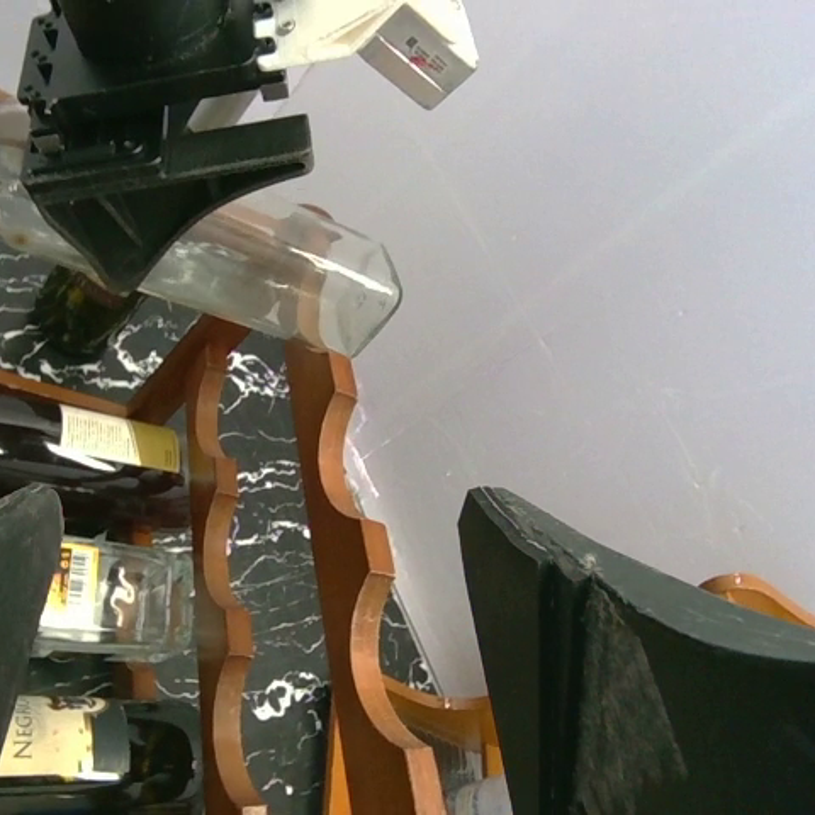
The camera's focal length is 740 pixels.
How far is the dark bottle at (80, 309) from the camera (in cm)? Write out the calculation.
True size: about 6.6 cm
Edges: (45, 283), (113, 333)
Size in pixels = sqrt((113 - 45)^2 + (333 - 283)^2) = 84 px
Depth = focal length * true size / size in pixels = 740 * 6.6 / 84 = 58.1 cm
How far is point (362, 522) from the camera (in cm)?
32.4
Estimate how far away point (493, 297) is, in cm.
67.2
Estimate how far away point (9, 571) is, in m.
0.12
